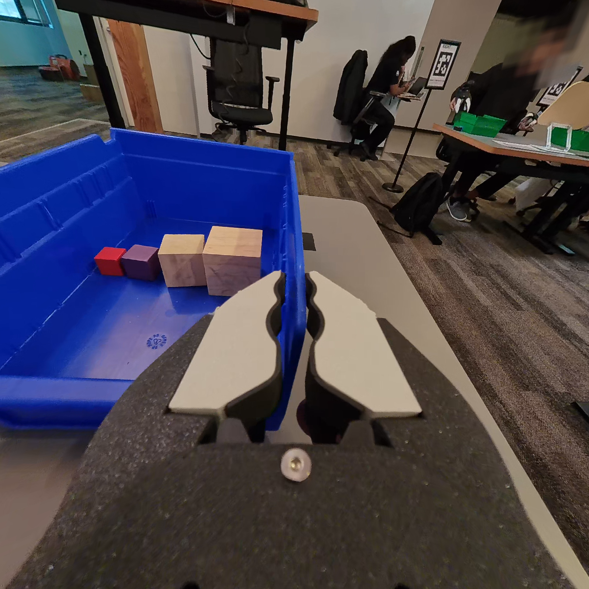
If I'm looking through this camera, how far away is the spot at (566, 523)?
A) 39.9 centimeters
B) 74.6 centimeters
B
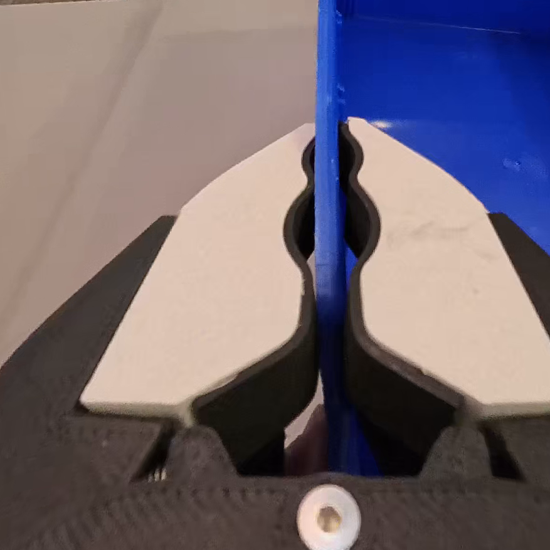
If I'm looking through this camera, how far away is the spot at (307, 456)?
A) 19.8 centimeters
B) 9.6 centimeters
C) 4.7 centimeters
A
